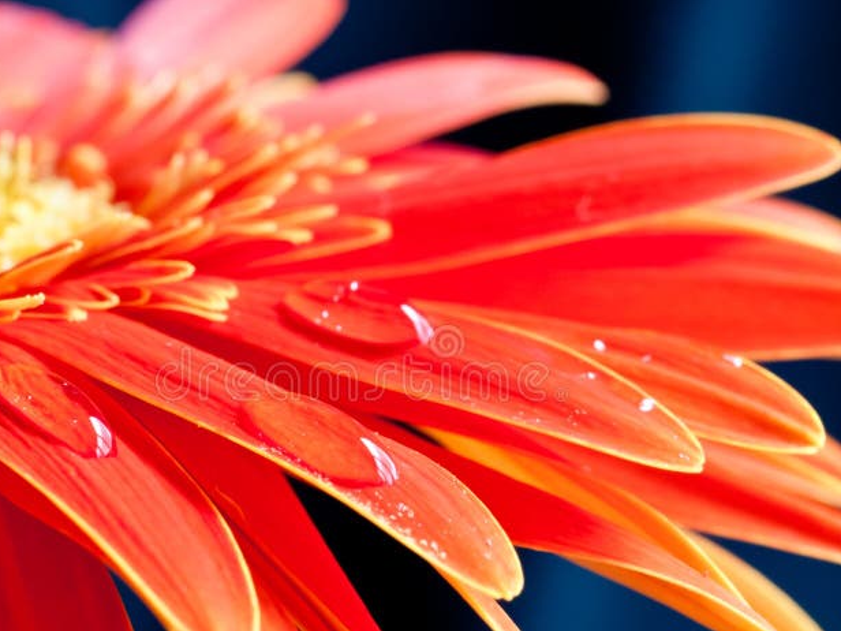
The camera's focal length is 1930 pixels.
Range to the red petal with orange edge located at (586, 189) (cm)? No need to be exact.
The red petal with orange edge located at (586, 189) has a depth from the camera of 10 cm.

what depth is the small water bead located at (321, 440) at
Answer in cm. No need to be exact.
From the lens, the small water bead located at (321, 440) is about 9 cm away.

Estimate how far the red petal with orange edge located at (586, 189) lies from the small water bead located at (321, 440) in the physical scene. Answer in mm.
The segment joining the small water bead located at (321, 440) and the red petal with orange edge located at (586, 189) has a length of 26 mm.

